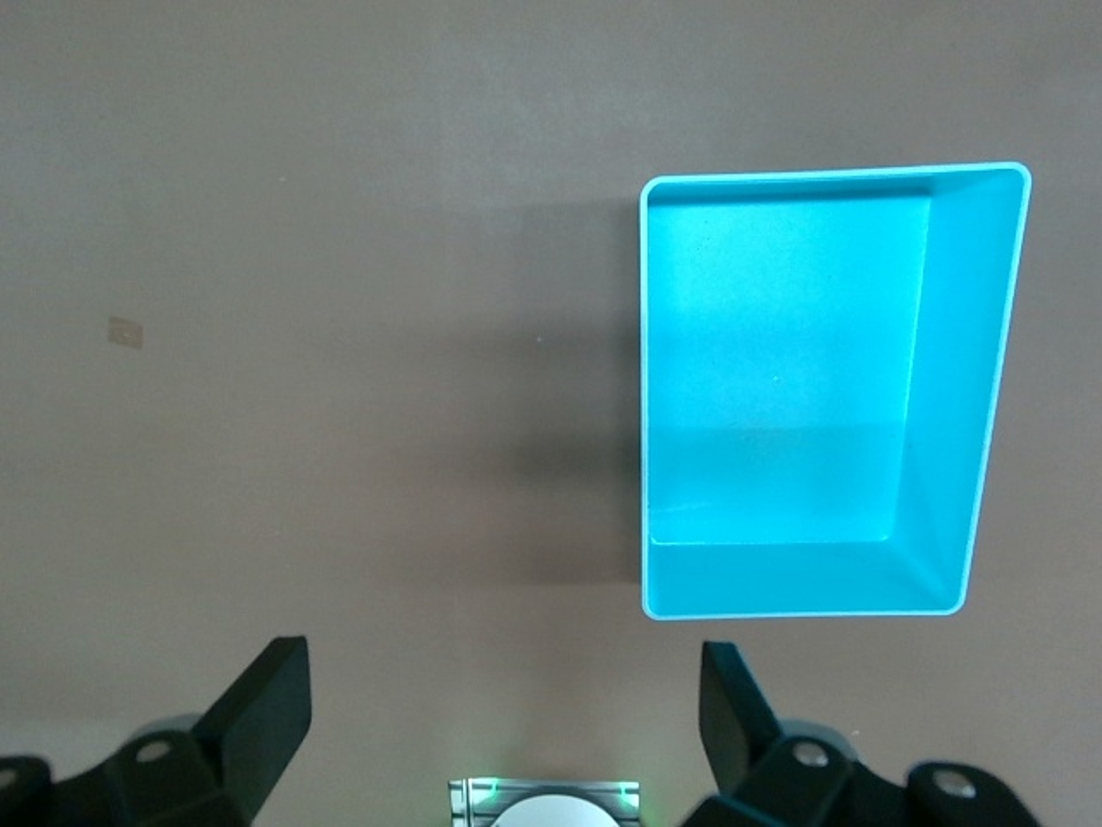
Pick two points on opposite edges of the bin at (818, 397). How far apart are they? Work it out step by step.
True span ≈ 25.4 cm
Edge pixels: (642, 392), (1000, 390)
Span in pixels = √((1000 − 642)² + (392 − 390)²) = 358 px
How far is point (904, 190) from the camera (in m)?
0.50
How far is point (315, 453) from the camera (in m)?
0.59
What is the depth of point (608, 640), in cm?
63.2
